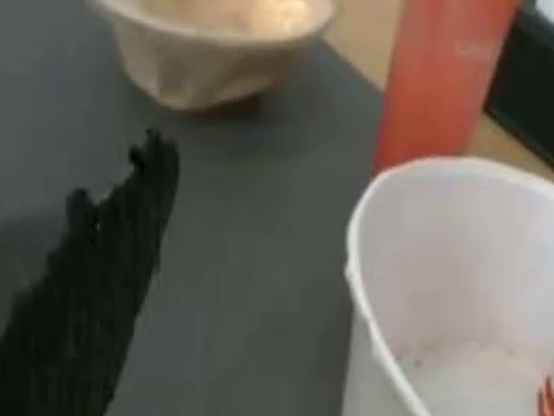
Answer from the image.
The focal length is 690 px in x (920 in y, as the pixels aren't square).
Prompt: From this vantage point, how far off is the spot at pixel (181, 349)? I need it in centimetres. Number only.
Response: 38.8

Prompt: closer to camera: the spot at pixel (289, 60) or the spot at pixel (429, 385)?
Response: spot at pixel (429, 385)

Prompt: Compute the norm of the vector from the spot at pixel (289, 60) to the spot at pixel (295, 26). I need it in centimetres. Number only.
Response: 5.4

